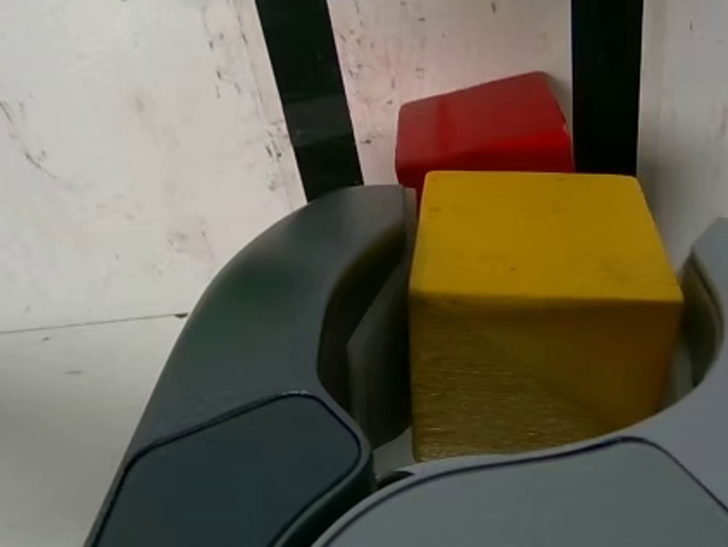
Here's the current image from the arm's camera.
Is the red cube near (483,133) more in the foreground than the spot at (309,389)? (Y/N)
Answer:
N
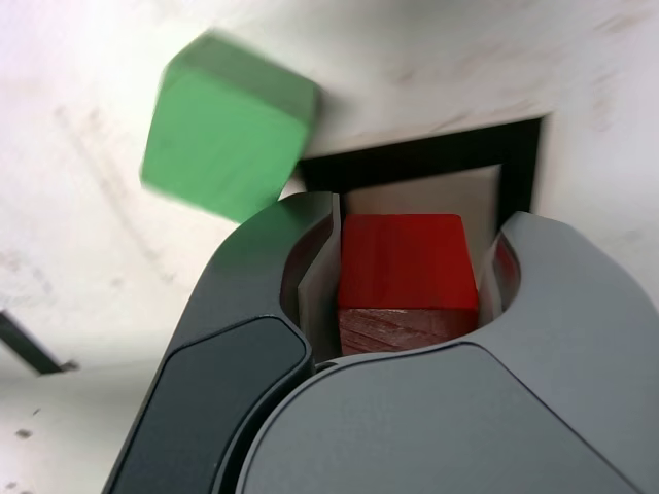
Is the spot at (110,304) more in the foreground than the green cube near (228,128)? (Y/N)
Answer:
N
